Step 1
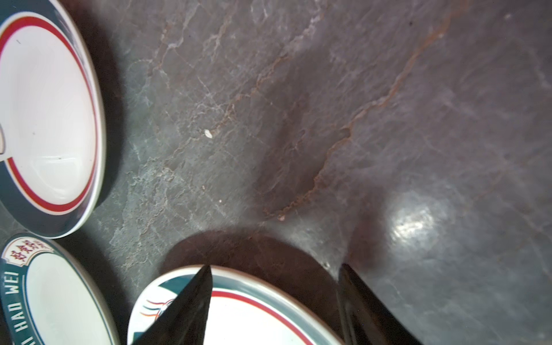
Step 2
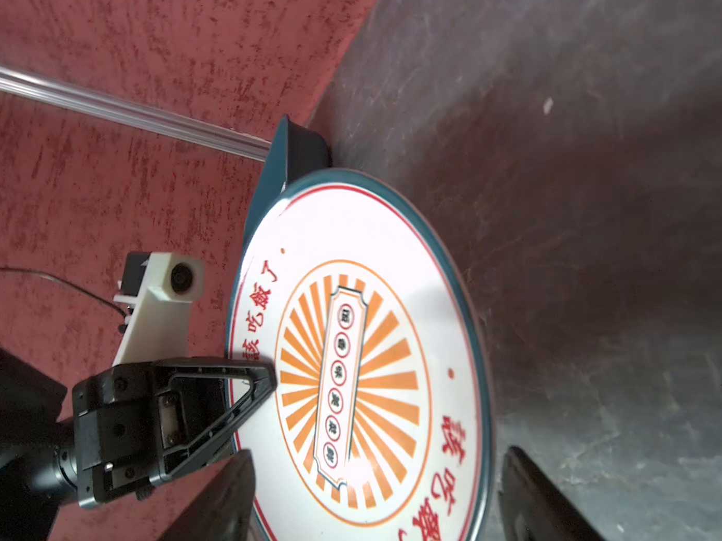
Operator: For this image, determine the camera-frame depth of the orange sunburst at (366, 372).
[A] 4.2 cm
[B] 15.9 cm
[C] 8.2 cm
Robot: B
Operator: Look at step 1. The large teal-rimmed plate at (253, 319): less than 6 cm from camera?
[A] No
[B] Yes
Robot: A
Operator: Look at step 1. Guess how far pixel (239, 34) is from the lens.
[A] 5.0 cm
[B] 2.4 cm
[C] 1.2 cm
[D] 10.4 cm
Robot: D
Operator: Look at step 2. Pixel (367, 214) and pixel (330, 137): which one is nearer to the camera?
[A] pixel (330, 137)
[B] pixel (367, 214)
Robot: B
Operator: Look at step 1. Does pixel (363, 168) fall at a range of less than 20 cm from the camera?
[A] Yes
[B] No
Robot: A
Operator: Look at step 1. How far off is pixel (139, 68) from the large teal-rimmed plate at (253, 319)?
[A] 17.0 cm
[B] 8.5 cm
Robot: A
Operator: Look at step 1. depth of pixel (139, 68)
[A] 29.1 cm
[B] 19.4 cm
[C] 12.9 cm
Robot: C
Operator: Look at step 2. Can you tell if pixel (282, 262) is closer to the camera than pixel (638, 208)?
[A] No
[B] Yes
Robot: A
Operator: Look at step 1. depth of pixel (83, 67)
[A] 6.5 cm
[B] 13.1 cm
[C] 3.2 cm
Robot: B
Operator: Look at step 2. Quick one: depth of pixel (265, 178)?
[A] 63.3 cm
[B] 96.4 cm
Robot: A
